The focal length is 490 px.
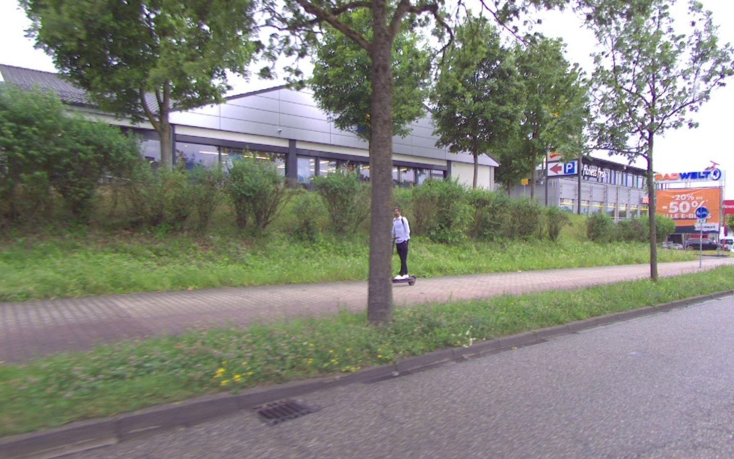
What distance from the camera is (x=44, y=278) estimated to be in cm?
959

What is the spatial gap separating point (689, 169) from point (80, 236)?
46243 millimetres

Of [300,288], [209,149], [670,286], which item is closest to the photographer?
[300,288]

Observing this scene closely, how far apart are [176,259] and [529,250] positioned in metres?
17.2

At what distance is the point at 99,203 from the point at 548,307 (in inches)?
497

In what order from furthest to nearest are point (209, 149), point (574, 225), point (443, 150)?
point (443, 150)
point (574, 225)
point (209, 149)

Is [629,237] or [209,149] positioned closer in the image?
[209,149]

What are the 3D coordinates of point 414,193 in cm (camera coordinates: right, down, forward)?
(198, -143, 2005)

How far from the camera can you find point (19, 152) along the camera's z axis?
37.0 ft

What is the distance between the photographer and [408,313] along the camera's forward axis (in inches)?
285

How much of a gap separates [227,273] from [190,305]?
2868 millimetres

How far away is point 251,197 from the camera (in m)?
14.6

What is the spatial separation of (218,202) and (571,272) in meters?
12.7

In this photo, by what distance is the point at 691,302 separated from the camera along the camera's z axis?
11.9 m

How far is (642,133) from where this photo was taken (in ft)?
42.2

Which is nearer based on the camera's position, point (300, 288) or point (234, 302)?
point (234, 302)

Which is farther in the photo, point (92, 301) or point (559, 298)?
point (559, 298)

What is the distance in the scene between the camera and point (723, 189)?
4009 centimetres

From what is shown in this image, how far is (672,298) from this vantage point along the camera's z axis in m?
11.6

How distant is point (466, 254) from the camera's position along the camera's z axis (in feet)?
64.7

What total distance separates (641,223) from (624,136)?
22190 millimetres

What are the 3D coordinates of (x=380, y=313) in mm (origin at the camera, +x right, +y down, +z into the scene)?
(187, 1133, 6817)

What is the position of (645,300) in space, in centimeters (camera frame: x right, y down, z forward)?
(642, 157, 1092)
